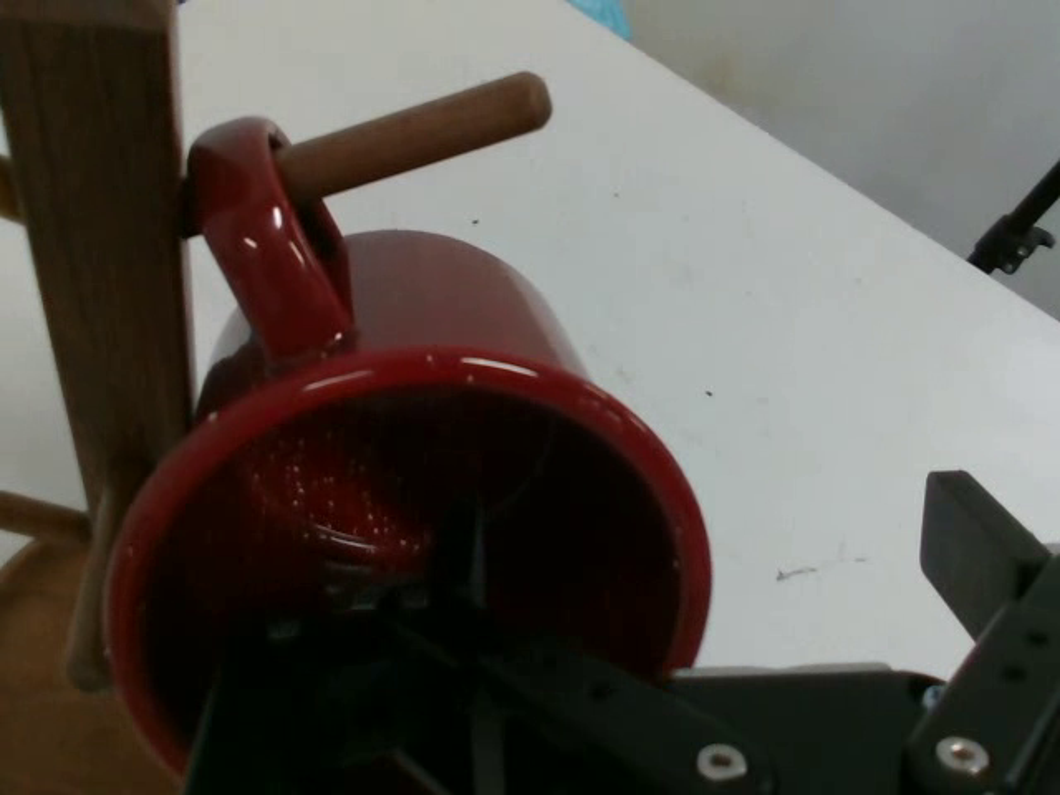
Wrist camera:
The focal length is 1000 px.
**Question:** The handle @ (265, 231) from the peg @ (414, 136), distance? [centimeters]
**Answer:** around 2.7 centimeters

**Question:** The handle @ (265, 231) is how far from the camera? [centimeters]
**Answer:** around 15.6 centimeters

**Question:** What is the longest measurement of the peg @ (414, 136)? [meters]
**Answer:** around 0.045 meters

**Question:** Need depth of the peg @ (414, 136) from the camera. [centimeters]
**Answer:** around 15.4 centimeters

